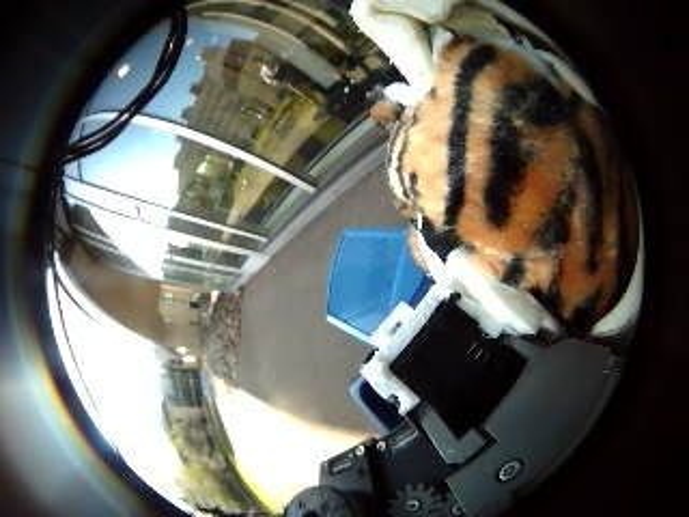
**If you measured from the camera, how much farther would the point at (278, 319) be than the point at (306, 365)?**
58 cm farther.

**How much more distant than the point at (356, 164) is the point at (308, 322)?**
The point at (308, 322) sits 31 cm further back.

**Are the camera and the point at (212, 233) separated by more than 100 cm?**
Yep

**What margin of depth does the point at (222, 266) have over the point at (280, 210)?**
That's about 90 cm.

